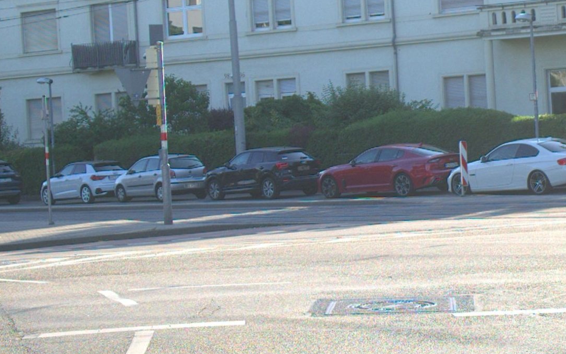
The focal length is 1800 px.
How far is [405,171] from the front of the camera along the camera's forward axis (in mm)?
48998

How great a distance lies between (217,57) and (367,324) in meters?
64.0

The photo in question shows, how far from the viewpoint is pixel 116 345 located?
12390mm

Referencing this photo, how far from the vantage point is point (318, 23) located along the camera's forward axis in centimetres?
7389

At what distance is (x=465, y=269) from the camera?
17341mm

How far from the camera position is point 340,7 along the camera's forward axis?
240 feet

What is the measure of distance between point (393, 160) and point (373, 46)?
23379 mm

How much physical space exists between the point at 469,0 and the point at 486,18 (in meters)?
1.06

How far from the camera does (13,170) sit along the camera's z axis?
66361 mm

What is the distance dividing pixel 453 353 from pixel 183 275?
265 inches

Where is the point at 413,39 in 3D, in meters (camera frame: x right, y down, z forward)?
(5.19, -5.47, 71.44)

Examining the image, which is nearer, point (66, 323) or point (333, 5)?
point (66, 323)

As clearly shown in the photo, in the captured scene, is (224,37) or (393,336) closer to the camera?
(393,336)

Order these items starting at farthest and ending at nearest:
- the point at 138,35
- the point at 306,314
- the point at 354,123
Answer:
the point at 138,35
the point at 354,123
the point at 306,314

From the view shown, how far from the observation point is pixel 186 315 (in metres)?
14.1

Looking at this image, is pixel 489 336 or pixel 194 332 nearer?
pixel 489 336

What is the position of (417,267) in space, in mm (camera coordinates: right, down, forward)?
(1341, 891, 17874)

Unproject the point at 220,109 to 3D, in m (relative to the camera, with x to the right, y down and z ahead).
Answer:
(-2.19, -2.36, 63.78)

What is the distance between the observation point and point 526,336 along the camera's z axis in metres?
12.1

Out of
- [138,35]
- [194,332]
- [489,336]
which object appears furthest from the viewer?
[138,35]

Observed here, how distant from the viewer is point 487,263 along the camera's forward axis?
1783 cm

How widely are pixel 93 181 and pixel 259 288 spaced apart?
1782 inches

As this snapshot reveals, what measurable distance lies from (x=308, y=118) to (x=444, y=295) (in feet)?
145
